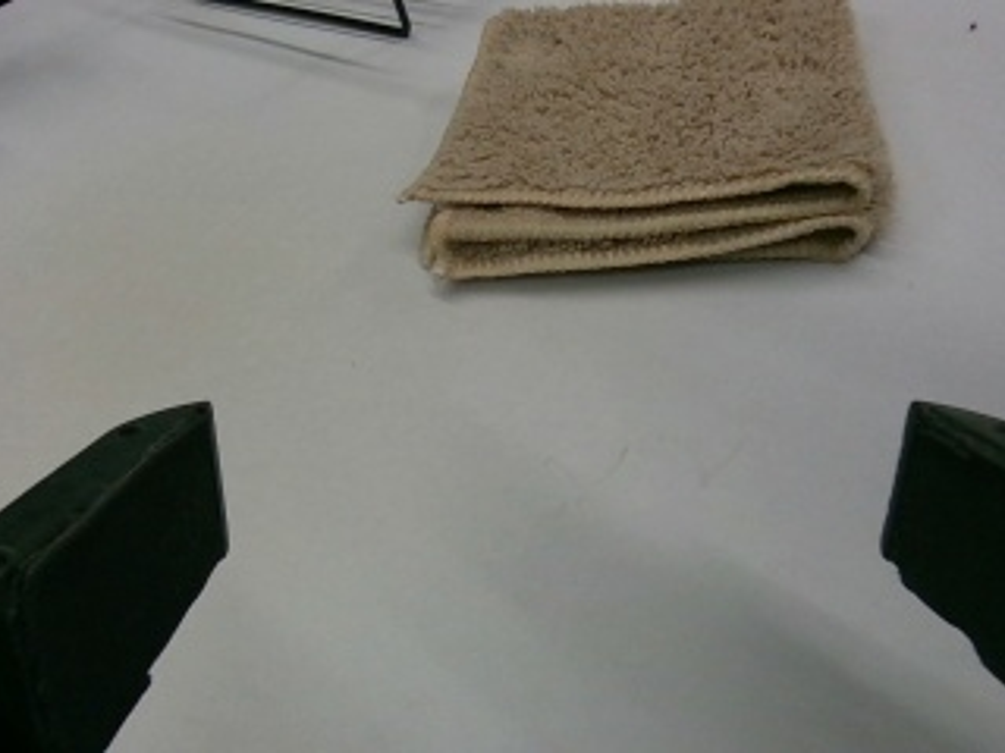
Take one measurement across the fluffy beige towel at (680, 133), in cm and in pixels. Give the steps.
True size: about 12.4 cm
Edge pixels: (441, 146), (874, 124)
Size in pixels = sqrt((874 - 441)^2 + (146 - 124)^2) = 434 px
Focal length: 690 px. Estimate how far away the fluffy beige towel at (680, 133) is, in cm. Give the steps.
Distance = focal length * true size / size in pixels = 690 * 12.4 / 434 = 19.7 cm
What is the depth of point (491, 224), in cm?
19.2
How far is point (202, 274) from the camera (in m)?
0.238
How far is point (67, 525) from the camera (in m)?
0.061
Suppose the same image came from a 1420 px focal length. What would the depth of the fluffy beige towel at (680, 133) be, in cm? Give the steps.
Distance = focal length * true size / size in pixels = 1420 * 12.4 / 434 = 40.6 cm
